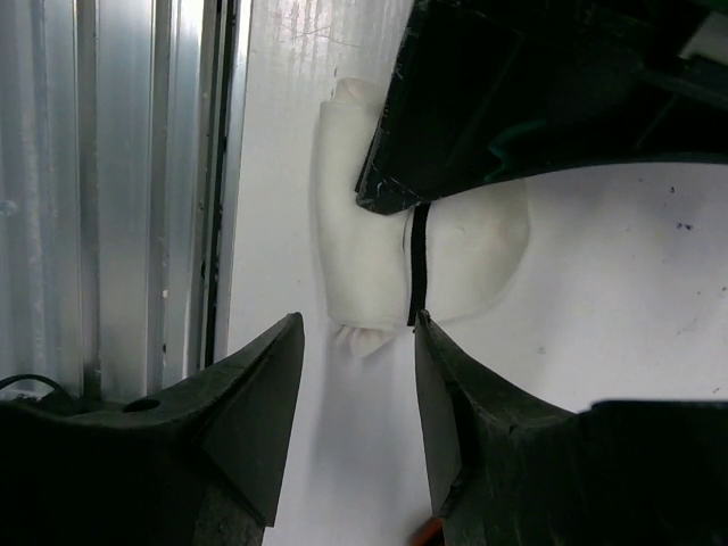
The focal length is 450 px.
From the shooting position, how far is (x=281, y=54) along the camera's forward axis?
0.167 m

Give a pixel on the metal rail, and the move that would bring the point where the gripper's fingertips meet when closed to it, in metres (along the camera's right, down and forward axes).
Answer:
[115,171], offset (-0.099, -0.059, 0.029)

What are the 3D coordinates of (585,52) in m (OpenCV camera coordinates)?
(0.044, -0.046, 0.092)

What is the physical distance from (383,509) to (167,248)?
0.159 meters

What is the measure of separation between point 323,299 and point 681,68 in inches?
5.63

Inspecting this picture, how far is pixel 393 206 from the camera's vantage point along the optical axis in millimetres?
155

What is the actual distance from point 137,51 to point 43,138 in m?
0.052

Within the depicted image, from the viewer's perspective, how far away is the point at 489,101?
116 mm

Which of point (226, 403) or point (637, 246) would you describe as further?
point (637, 246)

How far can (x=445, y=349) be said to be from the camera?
11.0 cm

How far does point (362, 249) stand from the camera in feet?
0.542

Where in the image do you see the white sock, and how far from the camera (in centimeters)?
(362,267), 16.6 centimeters

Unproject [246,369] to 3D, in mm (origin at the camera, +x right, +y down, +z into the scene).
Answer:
(-27, 21, 97)

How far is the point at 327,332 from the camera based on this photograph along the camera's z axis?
0.195m

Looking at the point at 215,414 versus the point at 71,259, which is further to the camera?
the point at 71,259

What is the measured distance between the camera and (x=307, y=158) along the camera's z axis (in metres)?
0.177

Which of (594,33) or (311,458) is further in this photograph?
(311,458)

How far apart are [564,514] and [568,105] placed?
0.331 feet

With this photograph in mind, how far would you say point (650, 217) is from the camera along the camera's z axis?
178mm
